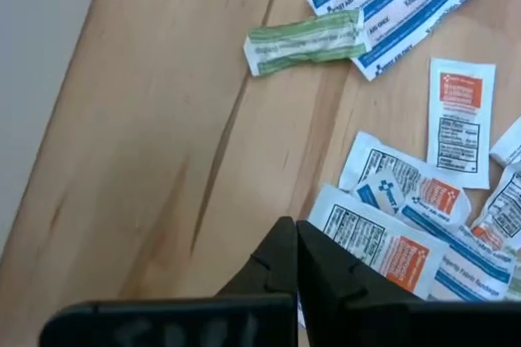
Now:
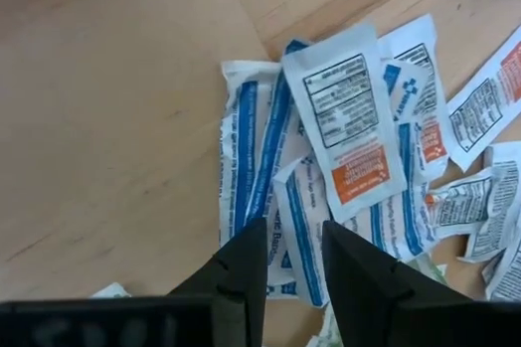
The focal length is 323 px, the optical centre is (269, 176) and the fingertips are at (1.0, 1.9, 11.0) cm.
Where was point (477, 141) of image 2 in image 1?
[478, 157]
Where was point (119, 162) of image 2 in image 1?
out of view
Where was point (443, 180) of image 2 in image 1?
[476, 209]
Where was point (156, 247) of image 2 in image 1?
out of view
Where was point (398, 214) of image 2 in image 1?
[462, 263]
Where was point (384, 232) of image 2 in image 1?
[463, 283]
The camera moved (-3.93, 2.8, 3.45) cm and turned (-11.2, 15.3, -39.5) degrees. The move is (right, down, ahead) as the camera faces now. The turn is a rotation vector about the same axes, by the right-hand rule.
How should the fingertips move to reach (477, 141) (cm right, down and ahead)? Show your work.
Same point in image 1: (478, 157)
Lens distortion: small
Corrected for the turn = (478, 157) rotated by (11.2, -15.3, 39.5) degrees = (365, 198)
Parallax in x = 365 - 477 = -112 px
Pixels from centre = 365 - 269 = 96 px
Depth = (focal length × move right - pixels from centre × move ahead) / parallax = (323 × (-3.93) - 96 × 3.45) / (-112) = (-1269.39 - 331.2) / (-112) = -1600.59 / (-112) = 14.3 cm
Right of the camera = (x - centre x) × depth / focal length = (477 - 269) × 14.3 / 323 = 9.2 cm
Down from the camera = (y - centre y) × depth / focal length = (141 - 176) × 14.3 / 323 = -1.5 cm
Offset = (right, down, depth) - fingertips = (9.2, -1.5, 14.3) - (1.0, 1.9, 11.0) = (8.2, -3.4, 3.3) cm
Between the fingers? no
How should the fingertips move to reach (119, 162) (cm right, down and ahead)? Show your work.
Same point in image 1: out of view, so can't triangulate
Depth ≈ 9.4 cm
Right of the camera = (x - centre x) × depth / focal length = (119 - 269) × 9.4 / 323 = -4.4 cm
Down from the camera = (y - centre y) × depth / focal length = (162 - 176) × 9.4 / 323 = -0.4 cm
Offset = (right, down, depth) - fingertips = (-4.4, -0.4, 9.4) - (1.0, 1.9, 11.0) = (-5.4, -2.3, -1.6) cm
Between the fingers? no
